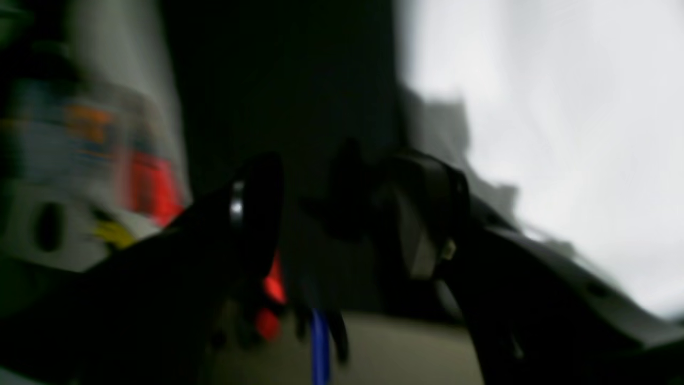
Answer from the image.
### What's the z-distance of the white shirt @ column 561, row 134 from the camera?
155 mm.

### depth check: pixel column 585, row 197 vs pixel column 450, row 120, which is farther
Pixel column 450, row 120.

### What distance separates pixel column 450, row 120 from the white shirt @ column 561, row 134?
59 mm.

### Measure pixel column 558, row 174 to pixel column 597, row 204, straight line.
23 mm.

